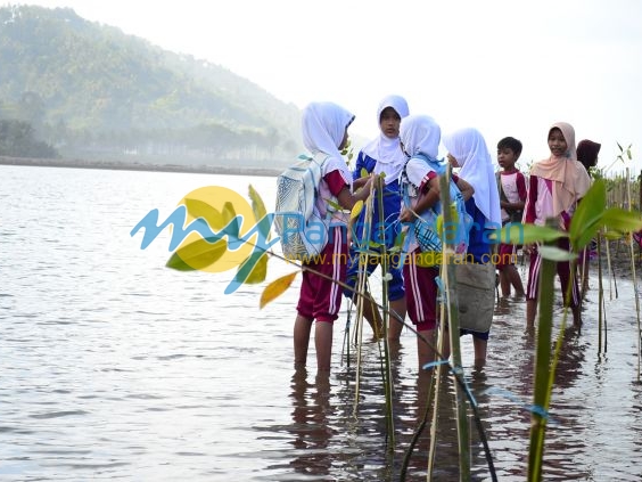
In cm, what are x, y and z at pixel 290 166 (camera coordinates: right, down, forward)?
(-18, -45, 587)

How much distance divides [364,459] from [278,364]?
2685 millimetres

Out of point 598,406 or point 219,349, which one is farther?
point 219,349

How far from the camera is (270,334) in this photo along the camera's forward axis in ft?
28.5

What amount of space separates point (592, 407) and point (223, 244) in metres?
4.24

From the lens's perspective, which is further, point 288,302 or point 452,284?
point 288,302

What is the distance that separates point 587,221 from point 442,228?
1.02 m

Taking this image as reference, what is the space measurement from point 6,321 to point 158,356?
211cm

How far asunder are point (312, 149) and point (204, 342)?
8.88 ft

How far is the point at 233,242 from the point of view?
214 centimetres

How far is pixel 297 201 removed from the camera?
5857 mm

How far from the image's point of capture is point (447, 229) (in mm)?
2732

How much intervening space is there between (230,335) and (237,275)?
6409 millimetres

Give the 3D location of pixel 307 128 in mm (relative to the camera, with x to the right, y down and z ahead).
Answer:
(-81, -702, 6012)

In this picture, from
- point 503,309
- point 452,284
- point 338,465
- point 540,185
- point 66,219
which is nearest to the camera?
point 452,284

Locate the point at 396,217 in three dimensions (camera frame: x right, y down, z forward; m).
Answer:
(0.52, -0.17, 6.69)

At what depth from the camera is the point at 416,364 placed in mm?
7097

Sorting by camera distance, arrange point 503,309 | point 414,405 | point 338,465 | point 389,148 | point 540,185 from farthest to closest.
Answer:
1. point 503,309
2. point 540,185
3. point 389,148
4. point 414,405
5. point 338,465

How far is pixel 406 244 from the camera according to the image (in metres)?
6.15

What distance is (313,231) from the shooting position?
5.88m

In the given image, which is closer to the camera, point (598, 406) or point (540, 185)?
point (598, 406)

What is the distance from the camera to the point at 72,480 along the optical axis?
4163mm

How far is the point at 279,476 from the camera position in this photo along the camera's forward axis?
4.23 meters
